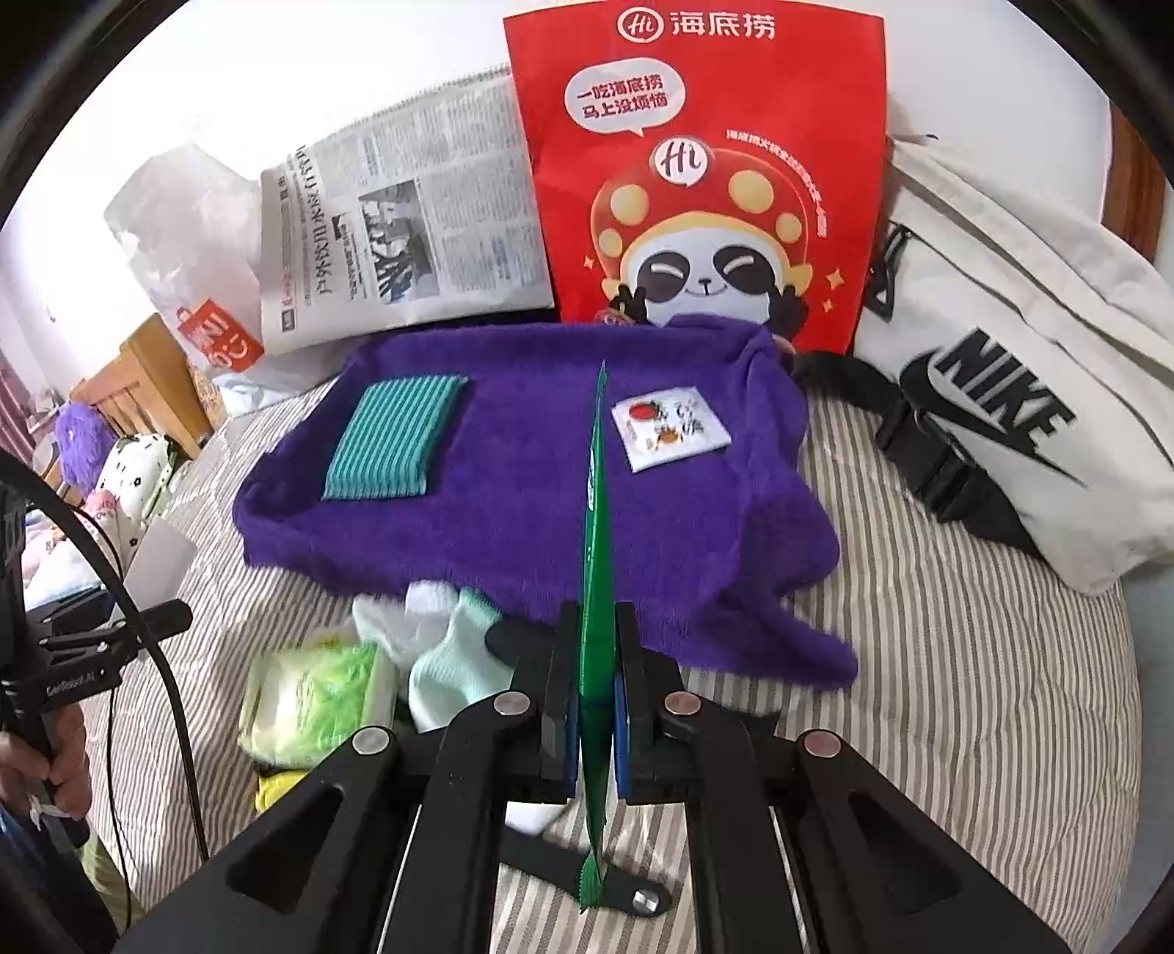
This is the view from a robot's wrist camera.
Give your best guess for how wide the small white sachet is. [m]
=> The breadth of the small white sachet is about 0.063 m.
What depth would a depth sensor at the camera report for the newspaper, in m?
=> As far as I can tell, the newspaper is 0.295 m from the camera.
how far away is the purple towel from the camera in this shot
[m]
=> The purple towel lies at roughly 0.272 m from the camera.
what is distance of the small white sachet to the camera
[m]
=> From the viewpoint of this photo, the small white sachet is 0.272 m away.
